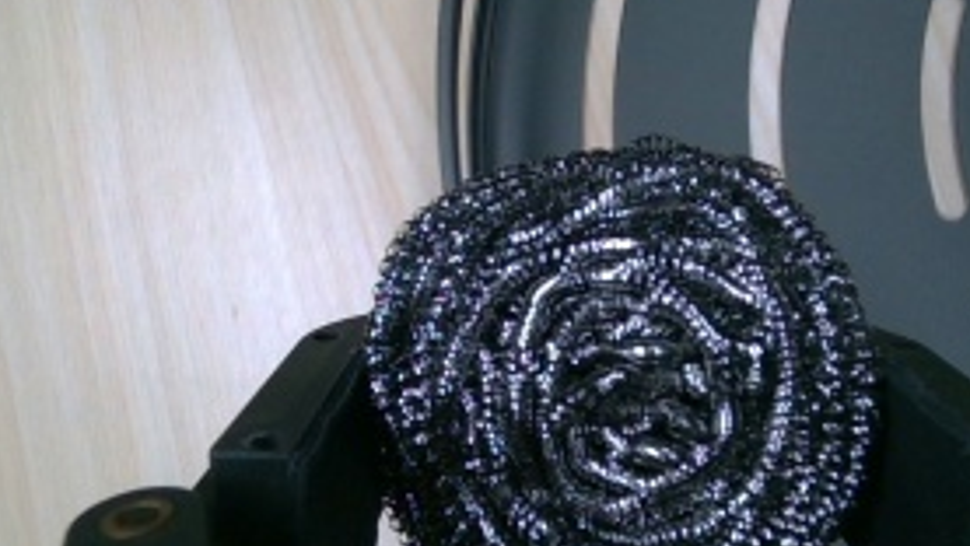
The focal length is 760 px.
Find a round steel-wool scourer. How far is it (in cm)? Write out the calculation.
Location: (625, 351)
Edge pixels: (395, 431), (874, 369)
Span in the image = √((874 - 395)² + (431 - 369)²) = 483 px
Real span ≈ 4.4 cm
Distance from the camera = focal length × real span / span in the image = 760 × 4.4 / 483 = 6.9 cm
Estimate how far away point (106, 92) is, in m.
0.206
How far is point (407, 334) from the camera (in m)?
0.071
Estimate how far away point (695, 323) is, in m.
0.064
